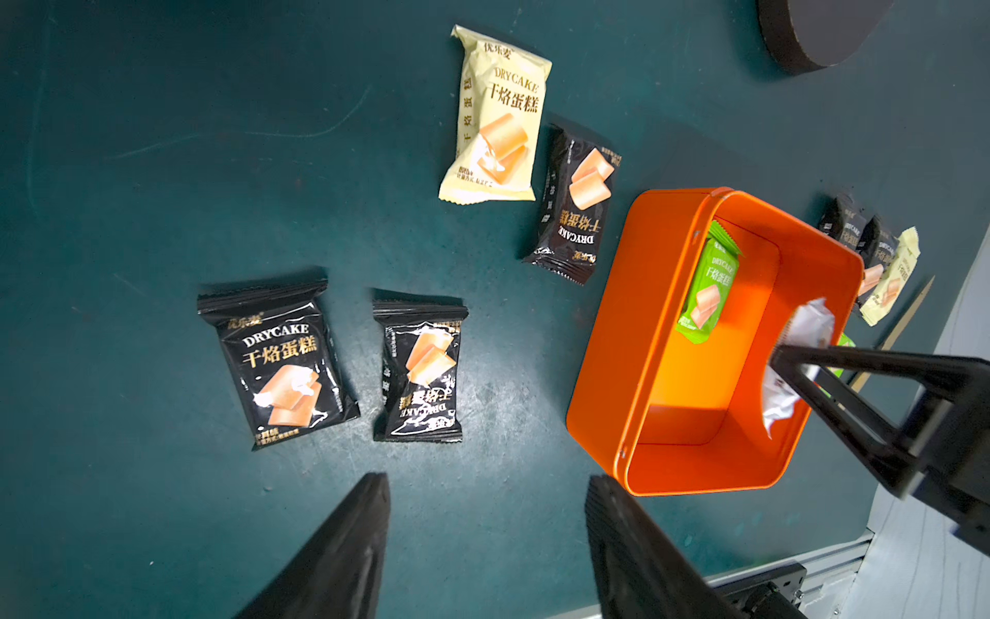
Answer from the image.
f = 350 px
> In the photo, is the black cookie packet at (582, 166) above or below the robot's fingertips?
Above
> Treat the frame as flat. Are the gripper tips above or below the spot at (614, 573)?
Above
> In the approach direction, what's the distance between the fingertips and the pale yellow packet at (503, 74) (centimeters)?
13.6 cm
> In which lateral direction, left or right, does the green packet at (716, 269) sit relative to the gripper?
Right
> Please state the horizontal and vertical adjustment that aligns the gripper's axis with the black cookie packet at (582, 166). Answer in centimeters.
5.3 cm to the right, 6.3 cm up
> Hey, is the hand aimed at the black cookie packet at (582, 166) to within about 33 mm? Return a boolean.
False
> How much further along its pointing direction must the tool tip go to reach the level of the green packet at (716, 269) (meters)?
0.176 m
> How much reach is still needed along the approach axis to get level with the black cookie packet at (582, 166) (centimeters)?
14.9 cm
